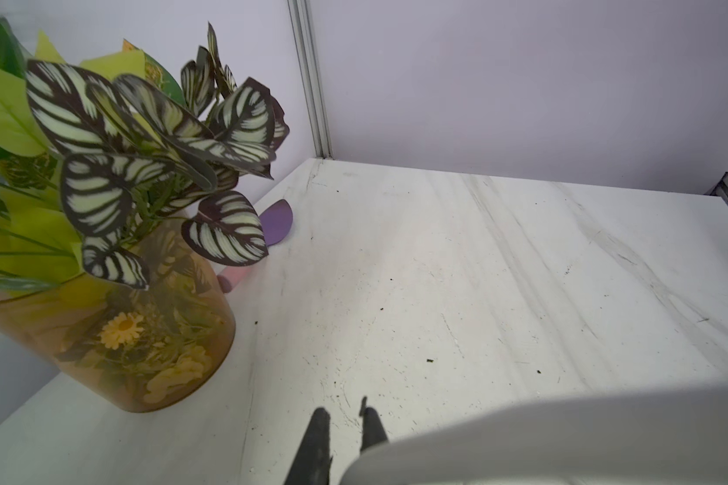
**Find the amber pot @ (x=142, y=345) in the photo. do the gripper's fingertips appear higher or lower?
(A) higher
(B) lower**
B

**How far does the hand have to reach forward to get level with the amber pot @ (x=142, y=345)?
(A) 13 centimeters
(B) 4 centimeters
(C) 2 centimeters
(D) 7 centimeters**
A

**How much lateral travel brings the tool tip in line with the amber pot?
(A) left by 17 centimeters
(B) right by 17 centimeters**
A

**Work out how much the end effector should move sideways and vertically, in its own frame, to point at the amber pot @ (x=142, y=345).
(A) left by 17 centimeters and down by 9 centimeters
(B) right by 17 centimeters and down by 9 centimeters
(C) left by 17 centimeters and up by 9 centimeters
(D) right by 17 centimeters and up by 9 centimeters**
A

